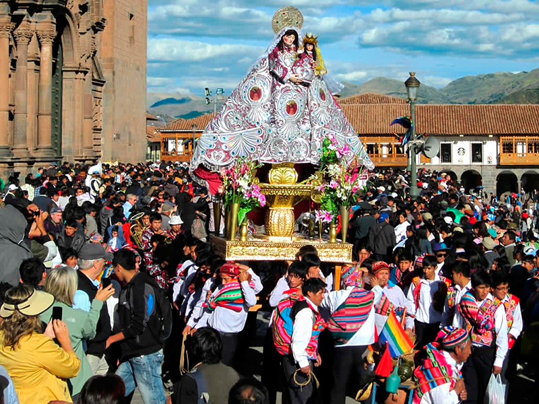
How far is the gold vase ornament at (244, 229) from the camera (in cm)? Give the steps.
Endpoints: (245, 218), (244, 241)
Real span ≈ 28.1 cm
Span in the image = √((245 - 244)² + (241 - 218)²) = 23 px
Focal length ≈ 790 px
Depth = focal length · real span / span in the image = 790 · 28.1 / 23 = 965.2 cm
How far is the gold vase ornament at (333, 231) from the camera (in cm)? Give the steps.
Endpoints: (333, 222), (333, 243)
Real span ≈ 25.9 cm
Span in the image = 243 - 222 = 21 px
Depth = focal length · real span / span in the image = 790 · 25.9 / 21 = 974.3 cm
